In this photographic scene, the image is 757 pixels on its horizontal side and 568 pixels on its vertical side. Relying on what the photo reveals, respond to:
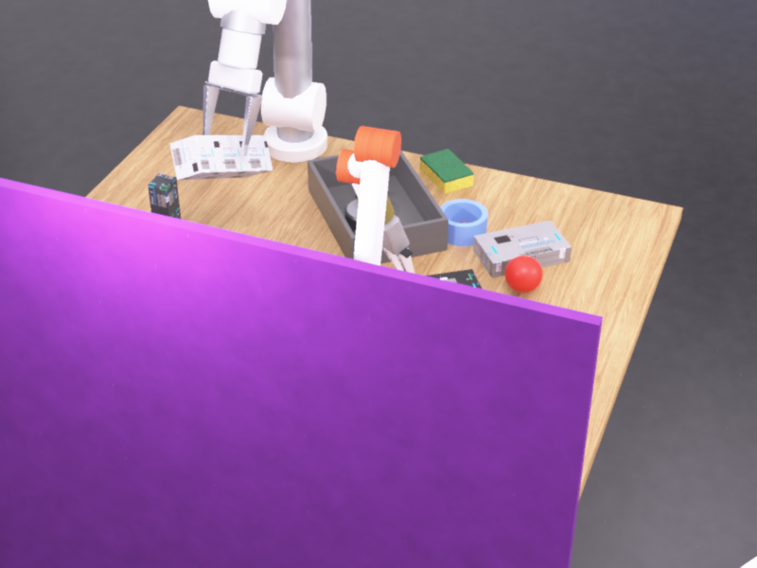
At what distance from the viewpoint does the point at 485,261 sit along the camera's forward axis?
8.401 feet

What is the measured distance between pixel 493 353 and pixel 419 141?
2.600 m

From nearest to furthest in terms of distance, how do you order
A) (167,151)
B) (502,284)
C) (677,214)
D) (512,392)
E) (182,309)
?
(512,392), (182,309), (502,284), (677,214), (167,151)

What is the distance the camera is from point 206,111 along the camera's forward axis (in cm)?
246.5

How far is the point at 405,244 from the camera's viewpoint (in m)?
2.271

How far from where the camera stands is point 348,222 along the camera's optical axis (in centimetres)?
266.3

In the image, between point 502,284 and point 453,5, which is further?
point 453,5

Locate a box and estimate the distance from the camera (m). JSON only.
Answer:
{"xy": [220, 157], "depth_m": 2.411}

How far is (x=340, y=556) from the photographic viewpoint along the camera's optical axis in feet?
7.492

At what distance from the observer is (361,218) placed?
201.4 cm

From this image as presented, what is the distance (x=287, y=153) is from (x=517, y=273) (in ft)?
2.173

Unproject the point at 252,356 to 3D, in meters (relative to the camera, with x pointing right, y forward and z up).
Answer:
(-0.200, 2.075, -0.115)

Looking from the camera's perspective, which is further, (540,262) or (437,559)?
(540,262)

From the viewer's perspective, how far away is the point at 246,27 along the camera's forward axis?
2.376m

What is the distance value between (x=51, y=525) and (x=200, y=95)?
2404 mm

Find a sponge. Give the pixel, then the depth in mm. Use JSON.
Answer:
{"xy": [447, 170], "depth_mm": 2793}

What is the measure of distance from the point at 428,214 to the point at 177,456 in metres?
0.735

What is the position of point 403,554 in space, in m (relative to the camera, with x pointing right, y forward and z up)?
(0.042, 2.217, -0.457)

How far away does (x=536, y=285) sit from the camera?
248.3 centimetres
